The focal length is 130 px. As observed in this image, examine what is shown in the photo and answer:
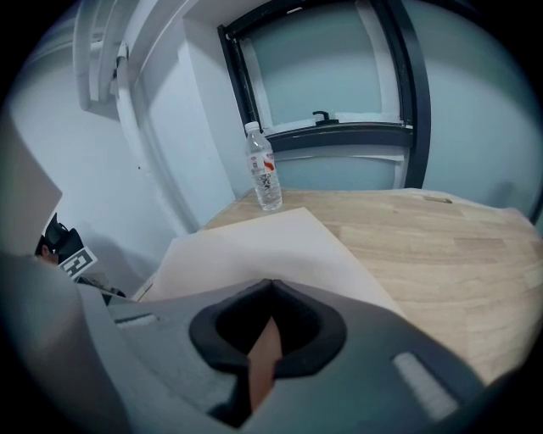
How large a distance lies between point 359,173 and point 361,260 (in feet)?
2.171

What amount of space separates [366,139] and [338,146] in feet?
0.517

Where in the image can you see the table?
(442, 236)

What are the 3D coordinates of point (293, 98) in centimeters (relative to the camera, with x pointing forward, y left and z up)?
(55.4, -11.6, 65.4)

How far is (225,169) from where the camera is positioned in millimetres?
619

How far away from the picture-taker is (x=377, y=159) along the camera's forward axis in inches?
21.23

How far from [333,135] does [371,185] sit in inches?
14.49

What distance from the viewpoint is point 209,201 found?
887 mm

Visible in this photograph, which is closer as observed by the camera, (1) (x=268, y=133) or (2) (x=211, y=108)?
(2) (x=211, y=108)

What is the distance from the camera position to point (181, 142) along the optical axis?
672 mm

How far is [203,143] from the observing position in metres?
0.560

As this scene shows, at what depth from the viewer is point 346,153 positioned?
60.4 centimetres

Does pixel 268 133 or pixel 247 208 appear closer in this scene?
pixel 247 208

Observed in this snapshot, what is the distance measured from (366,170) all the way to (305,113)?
0.464 m

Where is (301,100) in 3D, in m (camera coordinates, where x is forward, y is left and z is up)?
(0.543, -0.159, 0.631)

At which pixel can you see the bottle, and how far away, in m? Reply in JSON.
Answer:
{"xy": [264, 178], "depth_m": 0.302}

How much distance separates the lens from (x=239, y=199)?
49.0 centimetres

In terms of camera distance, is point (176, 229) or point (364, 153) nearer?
point (364, 153)

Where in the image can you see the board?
[254,249]

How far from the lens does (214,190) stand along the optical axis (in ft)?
2.581
